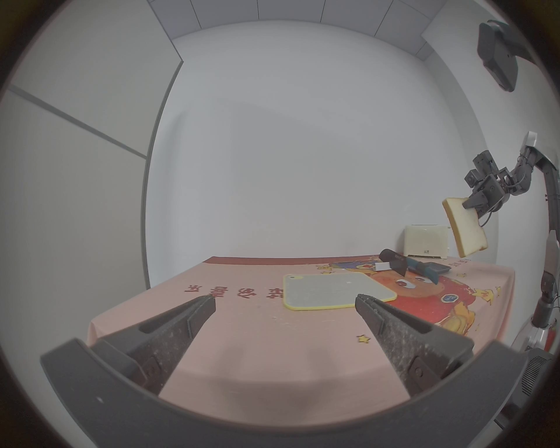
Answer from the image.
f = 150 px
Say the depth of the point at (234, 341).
Roughly 17.0 centimetres
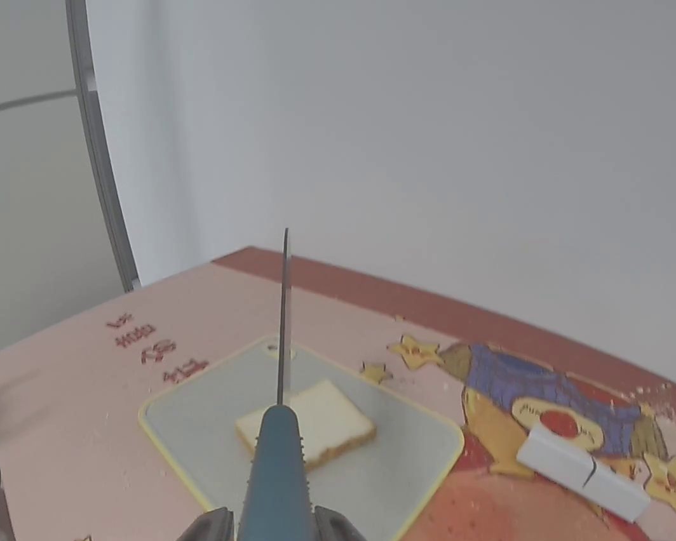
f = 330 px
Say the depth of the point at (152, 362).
Roughly 33.2 centimetres
